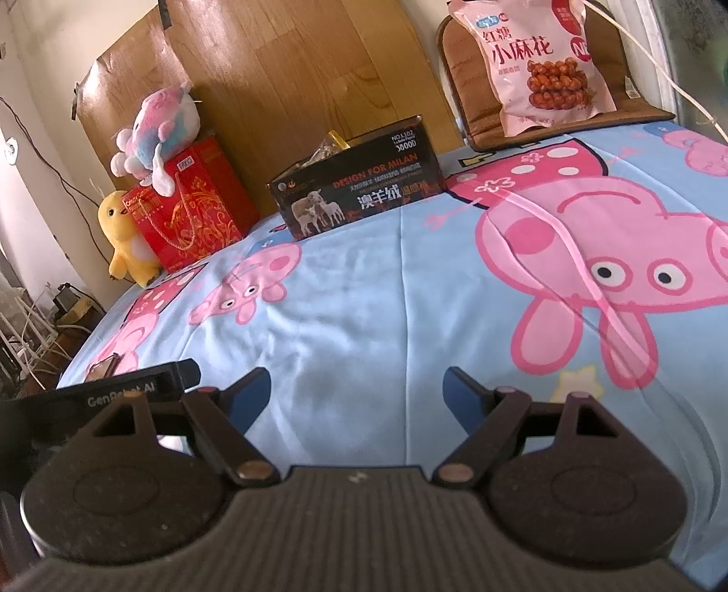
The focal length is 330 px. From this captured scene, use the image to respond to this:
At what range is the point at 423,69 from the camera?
466 millimetres

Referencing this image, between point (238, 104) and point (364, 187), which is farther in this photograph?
point (238, 104)

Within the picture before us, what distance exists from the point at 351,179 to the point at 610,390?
0.322 m

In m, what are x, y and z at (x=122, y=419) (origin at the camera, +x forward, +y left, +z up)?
(0.065, 0.057, -0.031)

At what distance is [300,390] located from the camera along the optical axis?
208 mm

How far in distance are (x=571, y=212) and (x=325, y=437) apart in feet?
0.796

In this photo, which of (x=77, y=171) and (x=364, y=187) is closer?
(x=364, y=187)

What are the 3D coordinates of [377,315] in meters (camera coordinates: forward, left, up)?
(0.236, -0.017, -0.017)

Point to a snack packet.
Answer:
[331, 147]

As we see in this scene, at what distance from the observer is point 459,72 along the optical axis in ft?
1.496

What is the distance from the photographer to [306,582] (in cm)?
3.1

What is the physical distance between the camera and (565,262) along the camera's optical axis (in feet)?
0.629

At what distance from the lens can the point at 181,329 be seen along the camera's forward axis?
0.363 metres

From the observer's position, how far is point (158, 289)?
56.6 centimetres

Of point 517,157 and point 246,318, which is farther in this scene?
point 517,157

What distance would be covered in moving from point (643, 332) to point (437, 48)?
0.533 meters

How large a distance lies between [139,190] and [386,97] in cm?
47.3

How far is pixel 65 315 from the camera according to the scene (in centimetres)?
62.2
